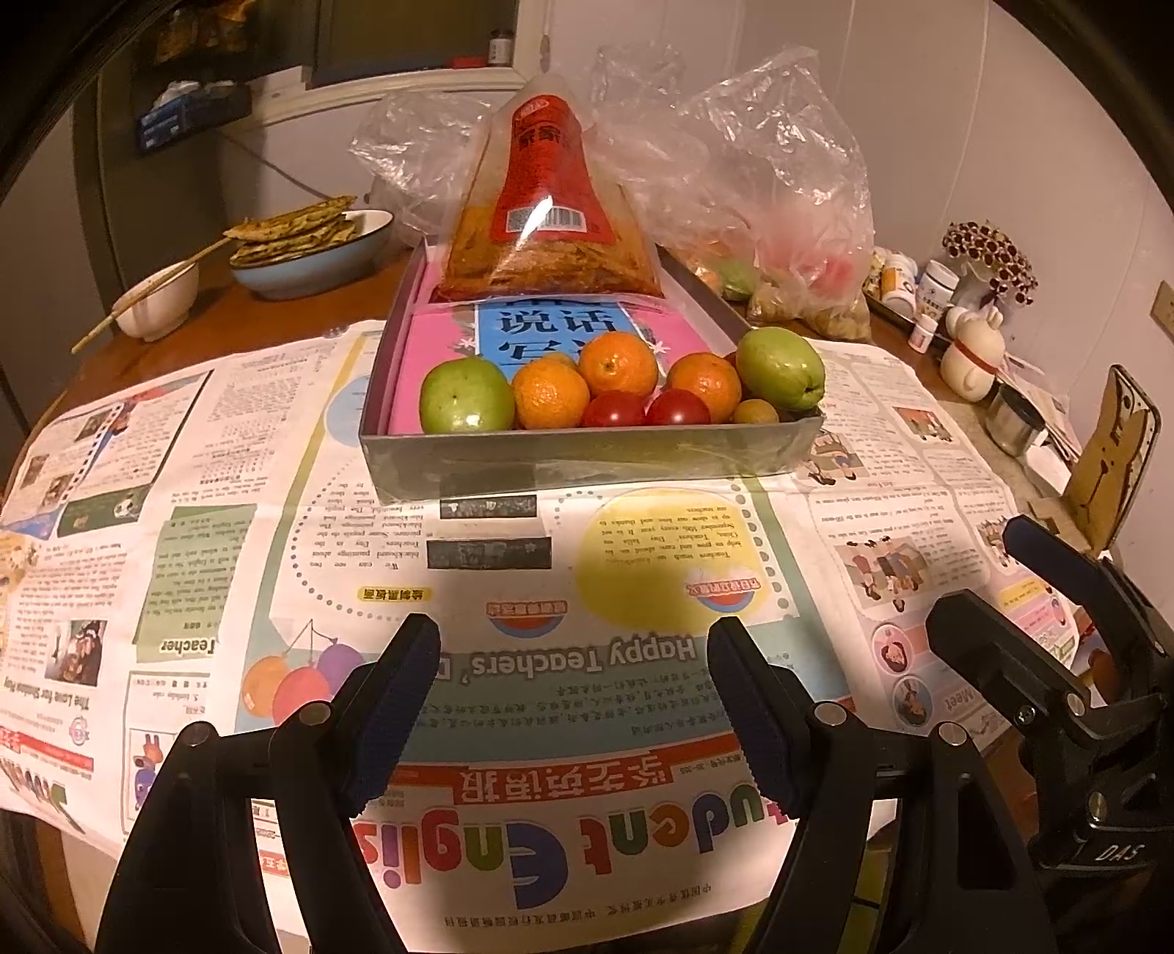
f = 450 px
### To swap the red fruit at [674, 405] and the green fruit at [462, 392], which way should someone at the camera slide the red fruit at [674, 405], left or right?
left

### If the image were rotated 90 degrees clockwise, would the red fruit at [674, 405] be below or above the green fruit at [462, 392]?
below

